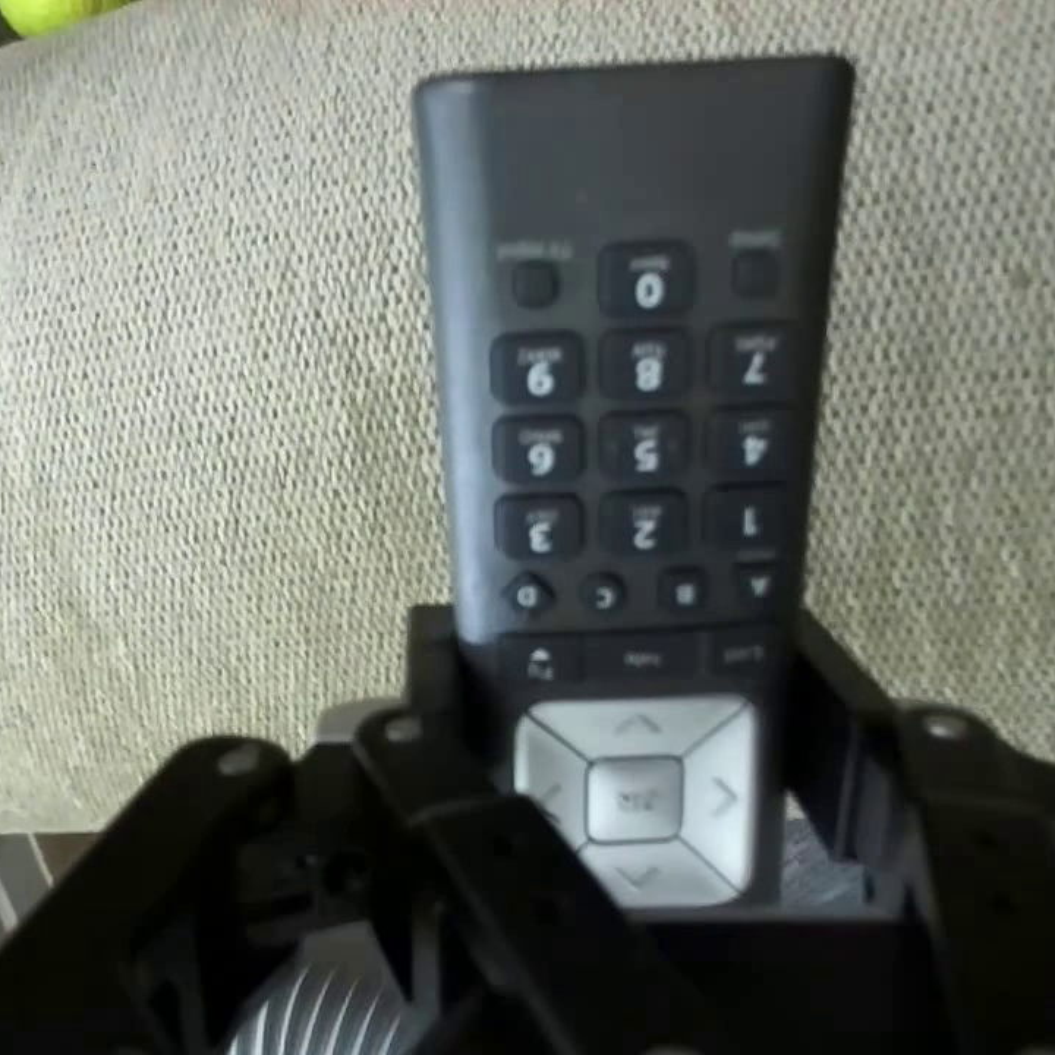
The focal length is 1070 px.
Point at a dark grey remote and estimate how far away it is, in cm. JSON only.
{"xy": [636, 180], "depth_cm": 12.1}
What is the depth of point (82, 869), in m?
0.100
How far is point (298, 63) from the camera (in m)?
0.270
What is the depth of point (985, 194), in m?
0.218
